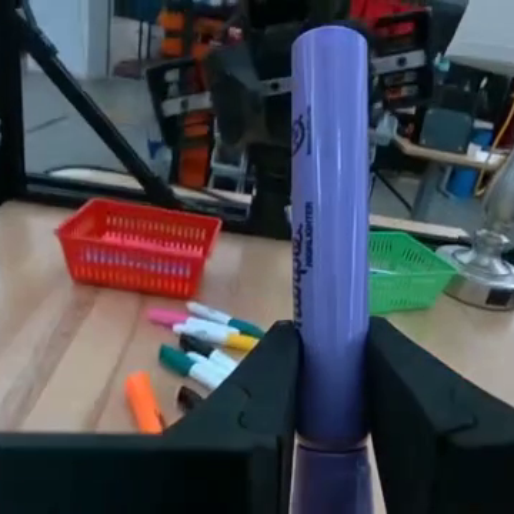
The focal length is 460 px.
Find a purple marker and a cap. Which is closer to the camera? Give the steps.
Purple marker: pixel (330, 47), depth: about 9.5 cm
Cap: pixel (172, 357), depth: about 37.8 cm
Compare the depths: 9.5 < 37.8
Answer: purple marker
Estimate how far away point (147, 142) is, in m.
2.96
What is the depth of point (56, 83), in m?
0.57
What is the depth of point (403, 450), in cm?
7.3
